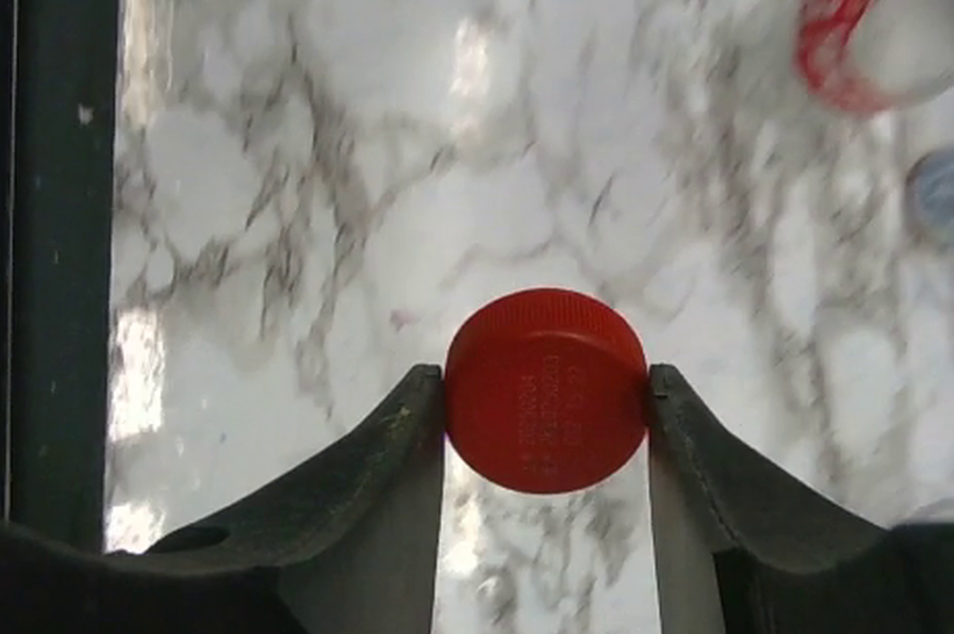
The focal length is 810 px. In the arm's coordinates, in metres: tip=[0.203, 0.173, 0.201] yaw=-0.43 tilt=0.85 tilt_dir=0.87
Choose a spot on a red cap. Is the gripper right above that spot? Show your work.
Red cap: at (547, 373)
Going straight down, the gripper lands at: (549, 386)
Offset right in the image ≈ -0.003 m
Offset up in the image ≈ 0.004 m
Image right, in the arm's axes = (cos(yaw), sin(yaw)) = (cos(-0.43), sin(-0.43)) = (0.909, -0.417)
Image up, in the arm's axes = (-sin(yaw), cos(yaw)) = (0.417, 0.909)
Move = offset right × image right + offset up × image up = -0.003 × (0.909, -0.417) + 0.004 × (0.417, 0.909) = (-0.001, 0.005) m
New position = tip + move = (0.203, 0.173) + (-0.001, 0.005) = (0.202, 0.178) m
Distance to move = √((-0.001)² + 0.005²) = 0.005 m
Lined up (within 0.02 m)? 0.005 < 0.02, so yes
